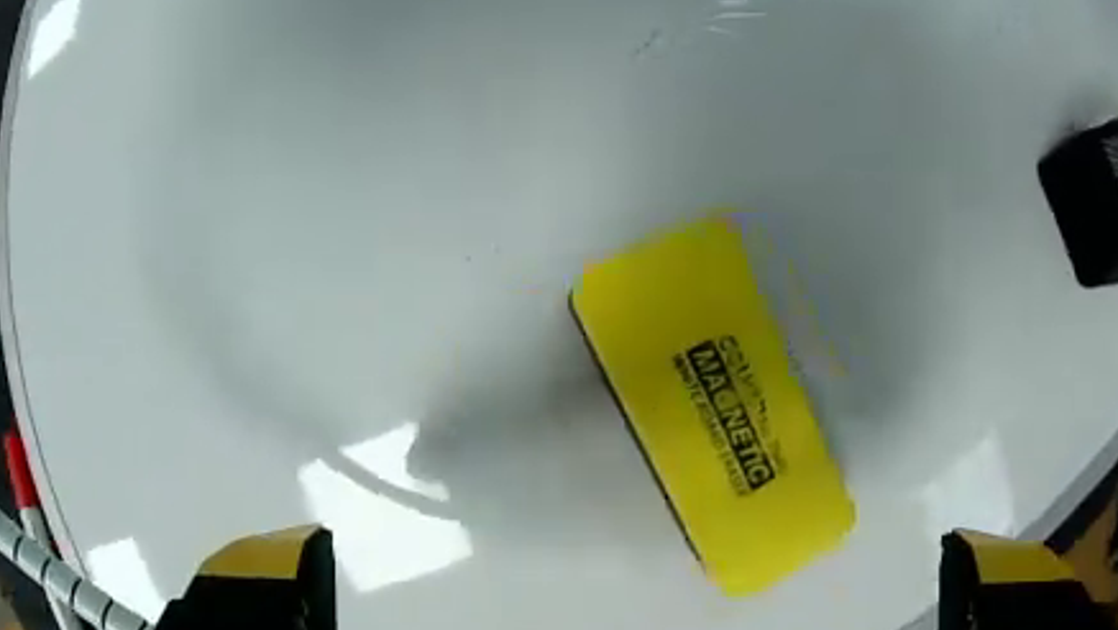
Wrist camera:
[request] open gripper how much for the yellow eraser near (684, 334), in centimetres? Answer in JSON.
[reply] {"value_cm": 4.8}
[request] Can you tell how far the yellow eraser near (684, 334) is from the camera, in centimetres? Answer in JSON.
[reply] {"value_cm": 14.8}
